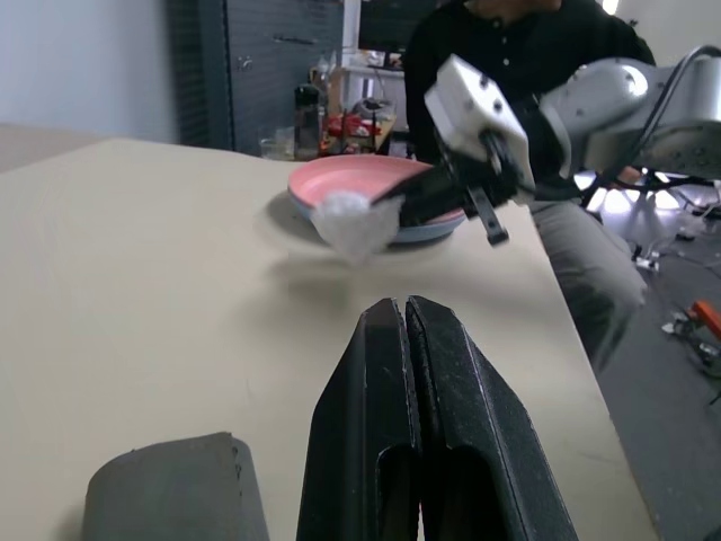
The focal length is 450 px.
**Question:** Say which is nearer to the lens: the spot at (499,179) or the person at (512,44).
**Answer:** The spot at (499,179)

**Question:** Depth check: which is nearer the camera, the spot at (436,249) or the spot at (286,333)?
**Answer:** The spot at (286,333)

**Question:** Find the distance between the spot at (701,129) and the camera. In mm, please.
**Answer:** 261 millimeters

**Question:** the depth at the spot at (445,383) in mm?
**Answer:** 65 millimeters

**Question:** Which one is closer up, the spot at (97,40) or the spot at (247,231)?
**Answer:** The spot at (247,231)

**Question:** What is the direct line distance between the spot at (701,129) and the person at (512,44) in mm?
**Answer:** 769 millimeters

